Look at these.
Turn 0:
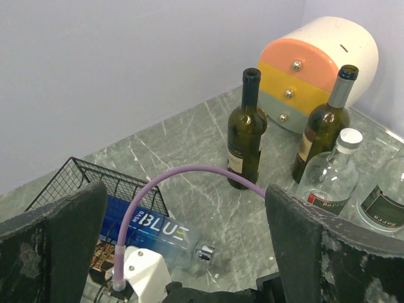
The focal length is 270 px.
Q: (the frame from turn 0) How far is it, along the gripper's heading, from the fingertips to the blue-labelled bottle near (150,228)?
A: 13.0 cm
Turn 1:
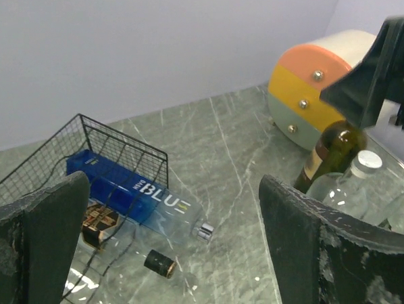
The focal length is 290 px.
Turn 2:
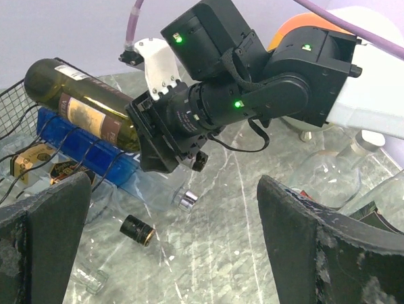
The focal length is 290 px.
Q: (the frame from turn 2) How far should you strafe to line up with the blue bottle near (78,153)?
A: Left: 17.5 cm
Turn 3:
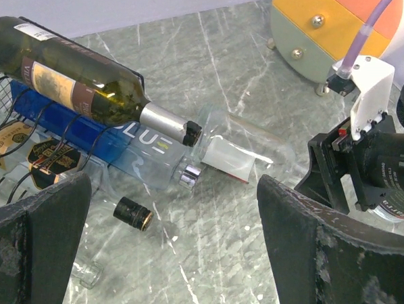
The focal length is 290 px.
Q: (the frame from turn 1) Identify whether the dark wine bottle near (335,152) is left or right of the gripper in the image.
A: Right
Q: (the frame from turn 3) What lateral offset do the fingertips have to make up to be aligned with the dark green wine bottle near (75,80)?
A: Left: 12.0 cm
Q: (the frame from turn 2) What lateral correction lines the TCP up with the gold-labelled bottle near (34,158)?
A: Left: 22.3 cm
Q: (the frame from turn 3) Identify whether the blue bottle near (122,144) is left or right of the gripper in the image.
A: Left
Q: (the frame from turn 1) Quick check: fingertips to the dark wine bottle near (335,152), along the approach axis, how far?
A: 22.4 cm
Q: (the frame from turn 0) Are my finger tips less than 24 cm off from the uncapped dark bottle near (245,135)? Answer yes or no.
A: No
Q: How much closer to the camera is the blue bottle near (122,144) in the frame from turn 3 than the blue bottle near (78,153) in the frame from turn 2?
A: 8.3 cm
